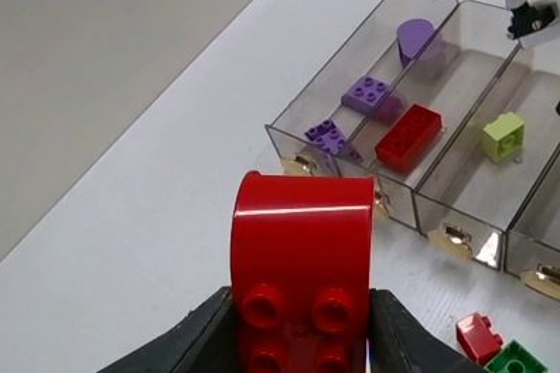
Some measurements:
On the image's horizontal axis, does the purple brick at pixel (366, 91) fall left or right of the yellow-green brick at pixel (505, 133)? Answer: left
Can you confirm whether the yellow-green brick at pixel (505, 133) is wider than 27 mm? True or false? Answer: true
